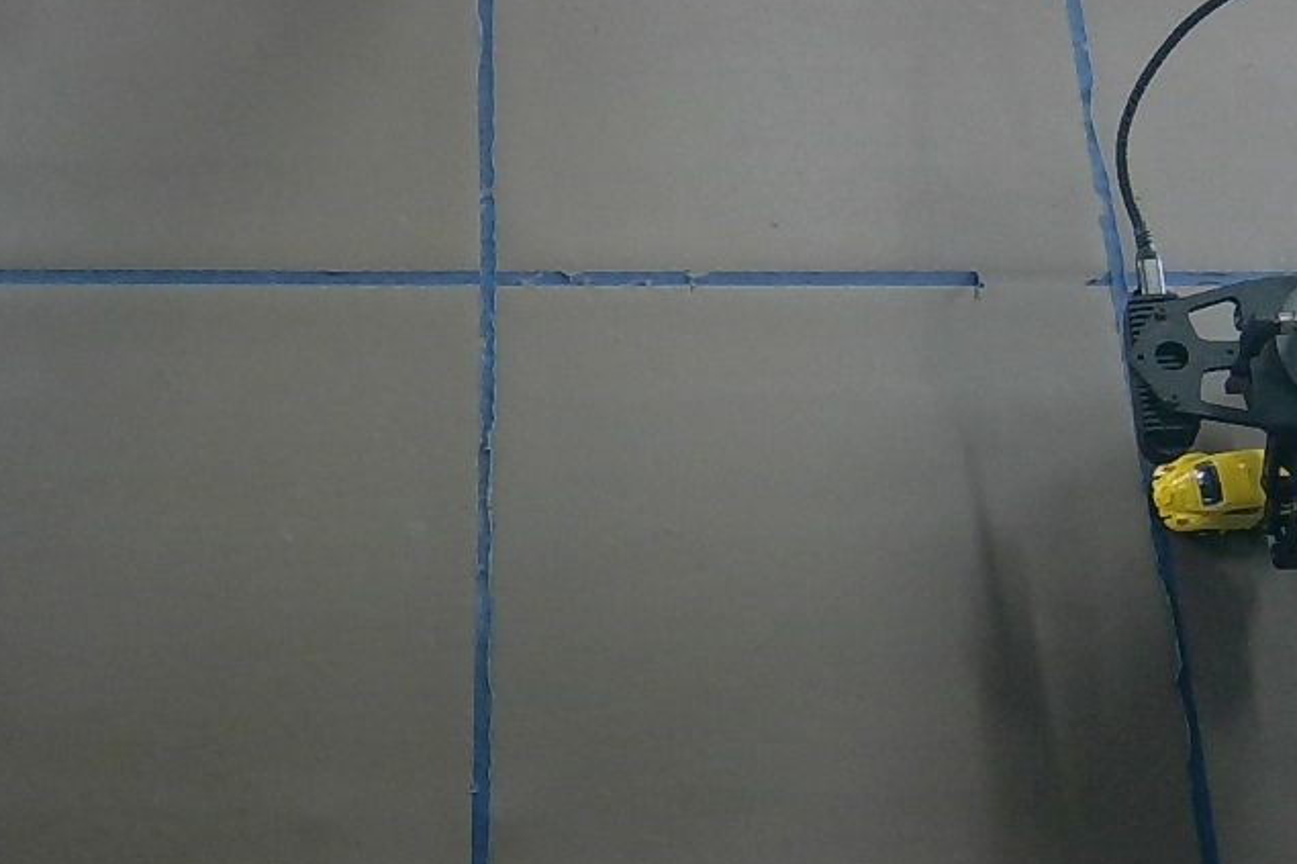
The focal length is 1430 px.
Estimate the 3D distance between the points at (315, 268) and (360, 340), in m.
0.057
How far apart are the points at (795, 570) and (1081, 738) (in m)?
0.181
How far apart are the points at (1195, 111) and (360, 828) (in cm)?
70.3
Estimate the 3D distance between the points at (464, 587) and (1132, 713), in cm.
38.2
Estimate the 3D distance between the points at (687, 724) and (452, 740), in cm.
13.1
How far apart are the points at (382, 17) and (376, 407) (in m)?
0.287
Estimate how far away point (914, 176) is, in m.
0.929
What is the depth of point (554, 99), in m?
0.946
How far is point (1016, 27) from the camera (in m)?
0.971
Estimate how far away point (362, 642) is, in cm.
81.5
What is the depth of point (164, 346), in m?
0.882
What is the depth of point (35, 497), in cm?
84.7
